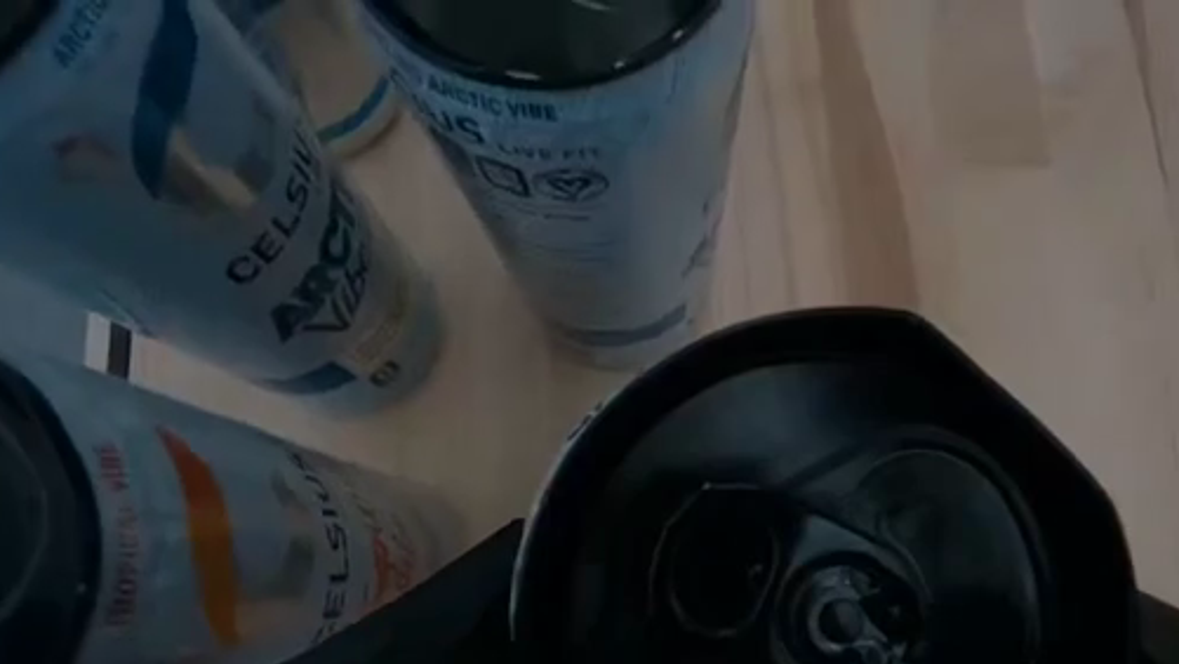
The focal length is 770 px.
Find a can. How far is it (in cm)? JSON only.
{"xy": [147, 184], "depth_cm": 11.0}
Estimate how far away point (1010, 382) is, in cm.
29.6
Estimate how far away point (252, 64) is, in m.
0.125
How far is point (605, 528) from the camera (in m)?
0.071
